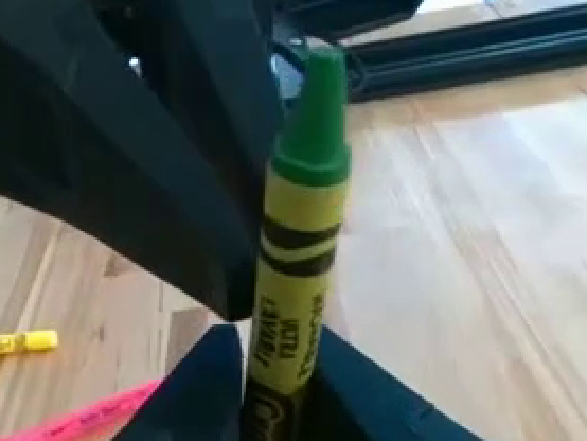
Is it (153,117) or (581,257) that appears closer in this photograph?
(153,117)

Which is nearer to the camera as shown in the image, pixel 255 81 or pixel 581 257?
pixel 255 81

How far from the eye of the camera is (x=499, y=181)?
0.43m

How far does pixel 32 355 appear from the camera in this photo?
1.118ft

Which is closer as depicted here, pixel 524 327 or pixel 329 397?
pixel 329 397

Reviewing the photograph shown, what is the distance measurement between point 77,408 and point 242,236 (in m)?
0.25

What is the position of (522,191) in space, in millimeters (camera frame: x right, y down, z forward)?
(128, -16, 415)

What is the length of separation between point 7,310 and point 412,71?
344 mm

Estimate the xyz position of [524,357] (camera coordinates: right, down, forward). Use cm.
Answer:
(9.6, 5.8, 30.7)

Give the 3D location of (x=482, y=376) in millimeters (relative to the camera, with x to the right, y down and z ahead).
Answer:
(77, 65, 300)

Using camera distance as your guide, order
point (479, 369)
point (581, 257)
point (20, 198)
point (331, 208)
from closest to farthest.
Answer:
point (331, 208), point (20, 198), point (479, 369), point (581, 257)

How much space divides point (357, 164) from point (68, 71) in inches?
14.96

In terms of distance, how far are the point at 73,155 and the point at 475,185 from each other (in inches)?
14.03

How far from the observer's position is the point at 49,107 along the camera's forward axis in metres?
0.10

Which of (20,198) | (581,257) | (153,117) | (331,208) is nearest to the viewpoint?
(331,208)

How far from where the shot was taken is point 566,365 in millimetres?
300

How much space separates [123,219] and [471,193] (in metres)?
0.35

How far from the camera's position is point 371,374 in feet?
0.28

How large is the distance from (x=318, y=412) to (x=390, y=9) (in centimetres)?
13.3

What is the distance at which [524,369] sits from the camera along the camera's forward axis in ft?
0.99

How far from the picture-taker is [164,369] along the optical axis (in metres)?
0.32

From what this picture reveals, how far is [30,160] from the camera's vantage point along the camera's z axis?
0.11m

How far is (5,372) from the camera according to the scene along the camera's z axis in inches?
13.06
